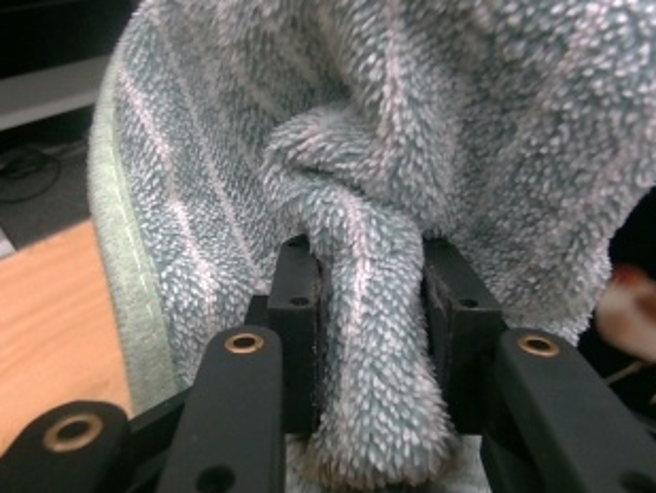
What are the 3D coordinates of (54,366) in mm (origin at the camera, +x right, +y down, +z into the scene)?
(-178, 78, 294)

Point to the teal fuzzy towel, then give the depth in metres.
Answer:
(378, 183), 0.085 metres

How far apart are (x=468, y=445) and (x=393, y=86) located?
2.53 inches

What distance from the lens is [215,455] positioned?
0.050 m

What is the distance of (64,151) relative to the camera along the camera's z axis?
1855mm

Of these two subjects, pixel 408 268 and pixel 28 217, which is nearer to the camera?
pixel 408 268

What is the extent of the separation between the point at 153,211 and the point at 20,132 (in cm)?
209.9

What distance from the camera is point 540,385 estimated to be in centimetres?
6.2

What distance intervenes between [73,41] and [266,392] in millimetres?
1861

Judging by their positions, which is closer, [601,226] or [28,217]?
[601,226]

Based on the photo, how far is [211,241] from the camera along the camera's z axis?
10.1cm

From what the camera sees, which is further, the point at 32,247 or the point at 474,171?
the point at 32,247

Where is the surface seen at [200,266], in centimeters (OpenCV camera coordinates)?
(-2.7, 0.4, 9.7)

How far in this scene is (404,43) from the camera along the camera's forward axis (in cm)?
7.6

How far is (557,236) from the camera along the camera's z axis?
8.9 centimetres

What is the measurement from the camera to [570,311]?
0.318ft

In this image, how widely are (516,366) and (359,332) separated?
0.086ft

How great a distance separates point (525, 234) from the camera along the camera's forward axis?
0.299ft
